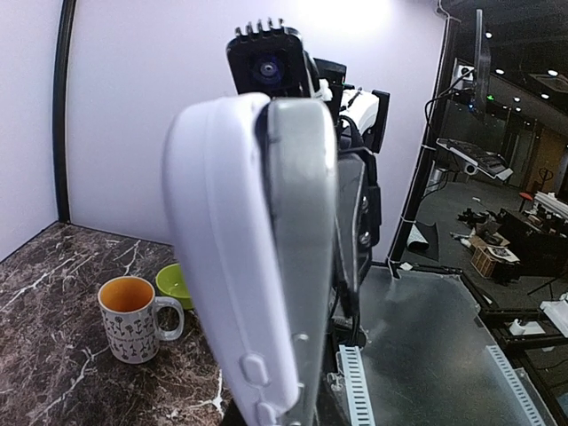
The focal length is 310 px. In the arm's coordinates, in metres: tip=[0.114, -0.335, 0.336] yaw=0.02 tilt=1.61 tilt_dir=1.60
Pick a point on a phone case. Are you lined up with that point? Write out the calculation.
Phone case: at (222, 248)
Where the gripper would land if lowered straight down: below the image
Gap right in the image ≈ -0.020 m
Gap up in the image ≈ -0.025 m, after correcting for the viewing angle (in raw pixels, the point is above the landing spot)
Image right, in the arm's axes = (cos(yaw), sin(yaw)) = (cos(0.02), sin(0.02)) = (1.000, 0.020)
Image up, in the arm's axes = (-sin(yaw), cos(yaw)) = (-0.020, 1.000)
Move = gap right × image right + gap up × image up = -0.020 × (1.000, 0.020) + (-0.025) × (-0.020, 1.000) = (-0.019, -0.025) m
Target = tip + move = (0.114, -0.335) + (-0.019, -0.025) = (0.095, -0.360) m
Distance to move = √((-0.019)² + (-0.025)²) = 0.031 m
Lined up (within 0.02 m)? 0.031 ≥ 0.02, so no
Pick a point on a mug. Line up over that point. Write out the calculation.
Mug: at (129, 324)
Where the gripper would land if lowered straight down: below the image
Gap right in the image ≈ -0.180 m
Gap up in the image ≈ 0.221 m
Image right, in the arm's axes = (cos(yaw), sin(yaw)) = (cos(0.02), sin(0.02)) = (1.000, 0.020)
Image up, in the arm's axes = (-sin(yaw), cos(yaw)) = (-0.020, 1.000)
Move = gap right × image right + gap up × image up = -0.180 × (1.000, 0.020) + 0.221 × (-0.020, 1.000) = (-0.184, 0.217) m
Target = tip + move = (0.114, -0.335) + (-0.184, 0.217) = (-0.070, -0.118) m
Distance to move = √((-0.184)² + 0.217²) = 0.285 m
Lined up before moving (within 0.02 m)? 0.285 ≥ 0.02, so no
